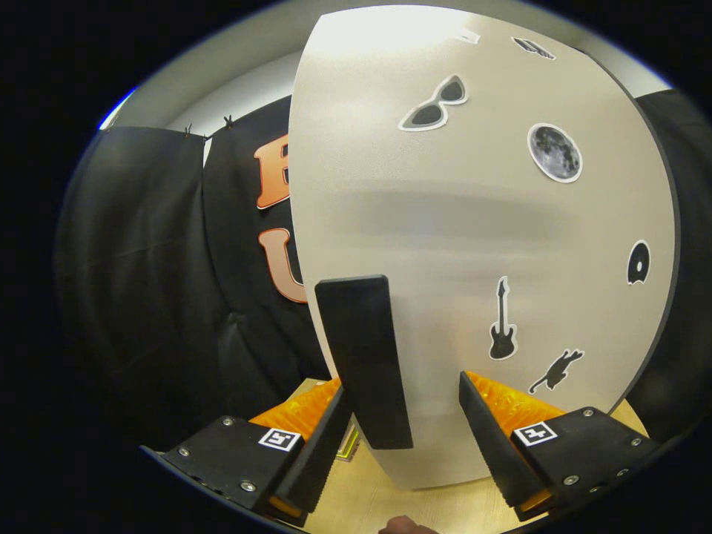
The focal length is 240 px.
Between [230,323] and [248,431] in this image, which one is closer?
[248,431]

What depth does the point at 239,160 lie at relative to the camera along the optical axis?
0.751m

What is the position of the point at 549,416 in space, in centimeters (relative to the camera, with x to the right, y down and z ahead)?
(8.4, 7.9, 6.2)

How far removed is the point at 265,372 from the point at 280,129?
40.06 inches

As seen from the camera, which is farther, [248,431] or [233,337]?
[233,337]

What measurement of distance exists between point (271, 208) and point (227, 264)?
290 millimetres

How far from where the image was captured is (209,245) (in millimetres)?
805

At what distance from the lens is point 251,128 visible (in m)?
0.713

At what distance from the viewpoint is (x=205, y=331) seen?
2.446ft

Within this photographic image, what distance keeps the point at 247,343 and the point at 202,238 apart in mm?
481

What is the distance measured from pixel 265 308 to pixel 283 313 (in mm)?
83

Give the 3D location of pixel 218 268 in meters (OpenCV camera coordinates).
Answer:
(-0.522, -0.001, 0.810)

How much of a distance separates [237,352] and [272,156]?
0.810 meters

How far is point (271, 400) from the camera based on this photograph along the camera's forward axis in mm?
804

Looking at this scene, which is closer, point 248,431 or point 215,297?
point 248,431

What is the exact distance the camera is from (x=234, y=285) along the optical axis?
82.5 cm

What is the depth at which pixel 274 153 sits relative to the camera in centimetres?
71.5

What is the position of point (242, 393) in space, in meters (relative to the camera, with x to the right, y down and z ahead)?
(-0.486, 0.558, 0.774)

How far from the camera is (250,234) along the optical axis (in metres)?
0.796

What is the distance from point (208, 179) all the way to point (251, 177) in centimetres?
22.5

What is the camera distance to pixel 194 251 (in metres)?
0.749
